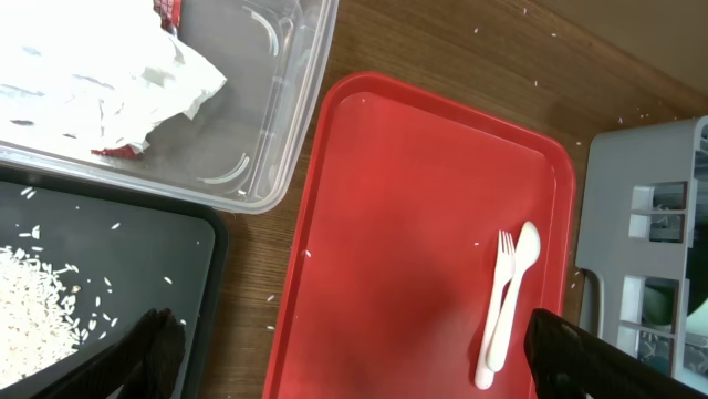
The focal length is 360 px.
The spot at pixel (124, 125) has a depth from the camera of 224 millimeters.
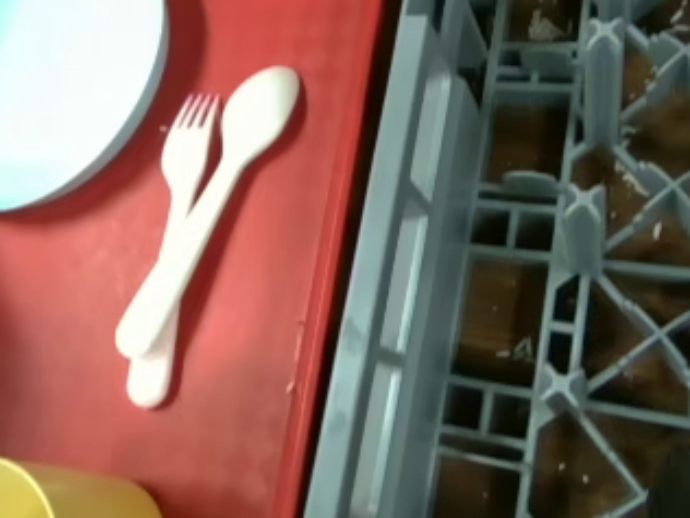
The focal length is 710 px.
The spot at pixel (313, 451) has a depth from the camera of 300 millimeters.
